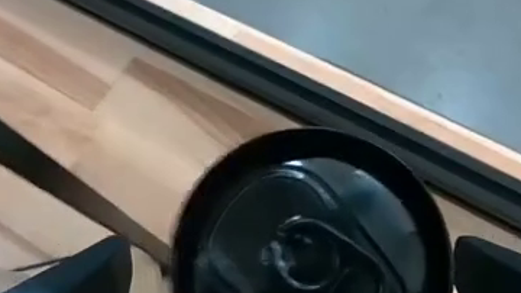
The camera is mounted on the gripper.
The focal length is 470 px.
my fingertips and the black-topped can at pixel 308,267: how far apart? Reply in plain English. Right now, the black-topped can at pixel 308,267 is 2.0 centimeters from the gripper tips.
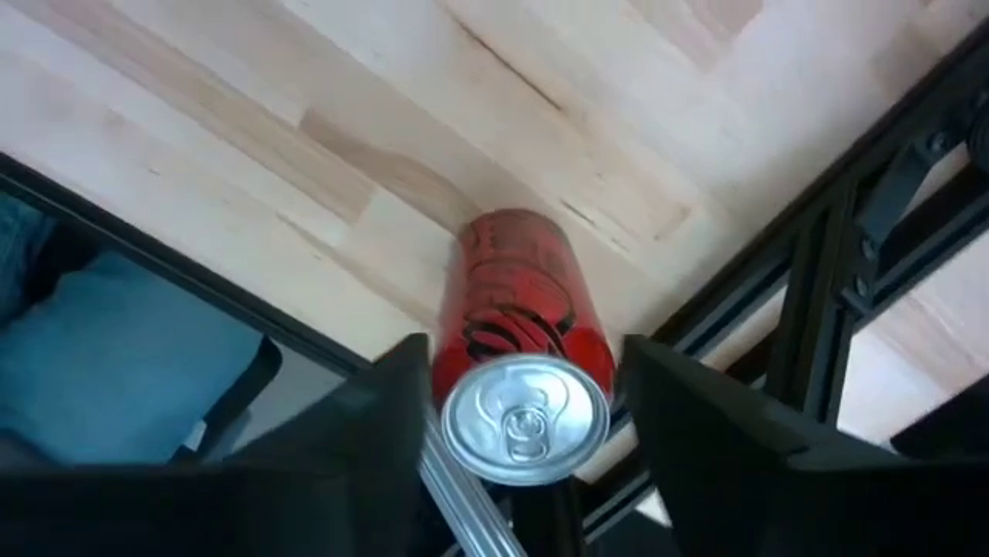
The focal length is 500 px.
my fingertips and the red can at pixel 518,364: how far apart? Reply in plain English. Right now, the red can at pixel 518,364 is 4.4 centimeters from the gripper tips.
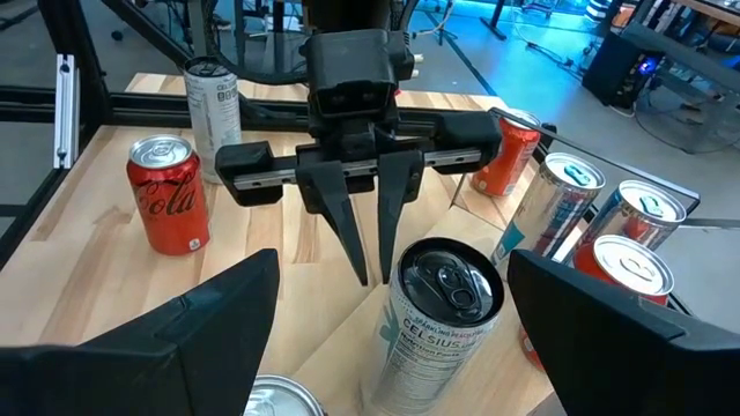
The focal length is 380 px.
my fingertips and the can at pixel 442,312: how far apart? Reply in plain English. Right now, the can at pixel 442,312 is 7.7 centimeters from the gripper tips.
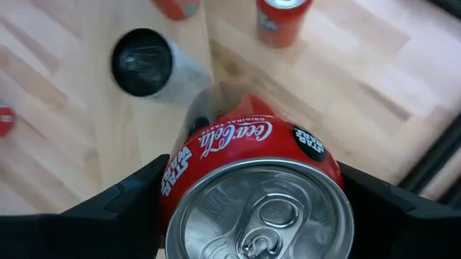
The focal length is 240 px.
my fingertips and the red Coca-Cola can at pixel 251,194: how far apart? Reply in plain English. Right now, the red Coca-Cola can at pixel 251,194 is 4.3 centimeters from the gripper tips.
